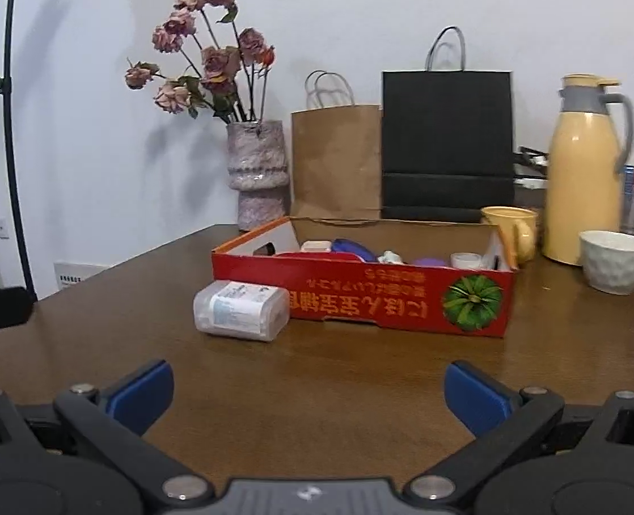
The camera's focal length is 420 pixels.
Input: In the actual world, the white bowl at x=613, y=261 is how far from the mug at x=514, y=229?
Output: Around 0.178 metres.
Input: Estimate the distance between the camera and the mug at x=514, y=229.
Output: Around 0.599 metres.
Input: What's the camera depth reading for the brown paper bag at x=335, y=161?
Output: Around 0.858 metres.
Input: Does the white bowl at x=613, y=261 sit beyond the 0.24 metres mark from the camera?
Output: Yes.
